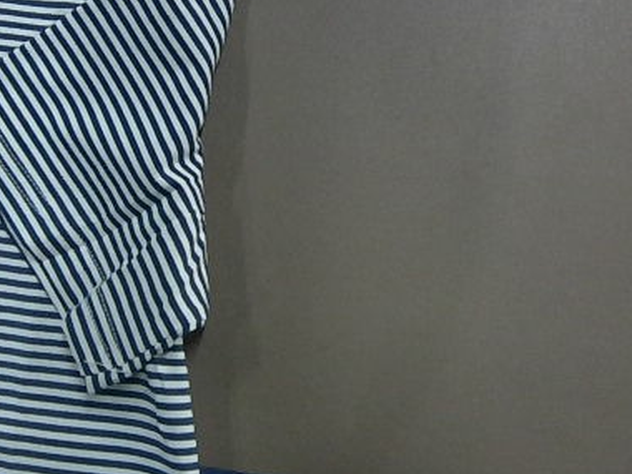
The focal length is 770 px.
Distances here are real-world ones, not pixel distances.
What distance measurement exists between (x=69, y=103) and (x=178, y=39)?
0.06 meters

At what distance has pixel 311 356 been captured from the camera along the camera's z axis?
1.167 feet

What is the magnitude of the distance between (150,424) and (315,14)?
0.20 m

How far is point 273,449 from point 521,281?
135mm

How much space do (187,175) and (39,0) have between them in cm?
11.7

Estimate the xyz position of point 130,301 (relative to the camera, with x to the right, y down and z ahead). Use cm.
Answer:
(-8.2, 2.8, 34.4)

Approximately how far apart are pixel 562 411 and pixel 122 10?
27.5cm

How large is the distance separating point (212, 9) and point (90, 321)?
15.6 cm

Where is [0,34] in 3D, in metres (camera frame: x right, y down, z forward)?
(-0.154, -0.099, 0.372)

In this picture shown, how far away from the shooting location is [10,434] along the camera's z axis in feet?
1.16

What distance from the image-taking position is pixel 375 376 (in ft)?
1.16

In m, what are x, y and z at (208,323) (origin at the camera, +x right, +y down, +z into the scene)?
(-0.049, 0.040, 0.360)

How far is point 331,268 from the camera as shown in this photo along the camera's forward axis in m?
0.36

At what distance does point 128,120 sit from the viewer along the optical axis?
0.36 metres

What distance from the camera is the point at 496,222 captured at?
1.161ft

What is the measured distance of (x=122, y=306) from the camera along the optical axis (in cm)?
34.4

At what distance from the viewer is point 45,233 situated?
0.36 m

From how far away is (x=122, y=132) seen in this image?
35.6cm
